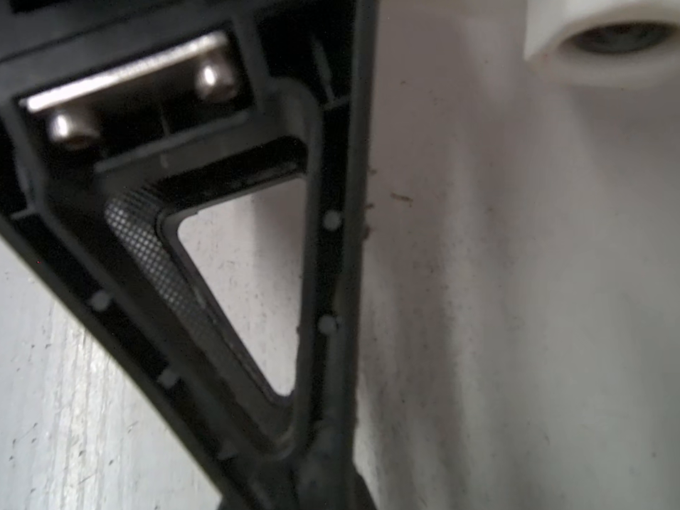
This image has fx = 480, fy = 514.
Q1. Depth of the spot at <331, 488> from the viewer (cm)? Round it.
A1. 8 cm

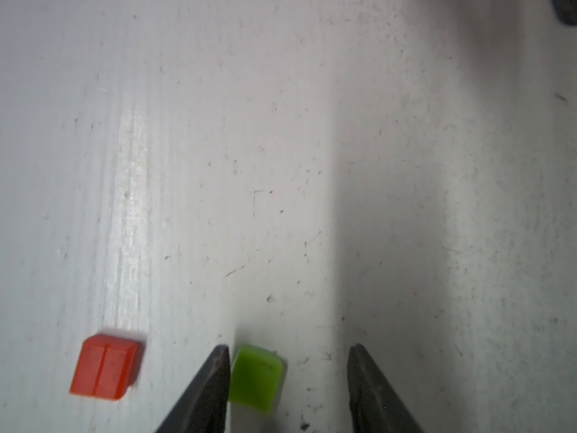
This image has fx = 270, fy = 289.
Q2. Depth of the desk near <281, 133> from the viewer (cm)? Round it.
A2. 12 cm

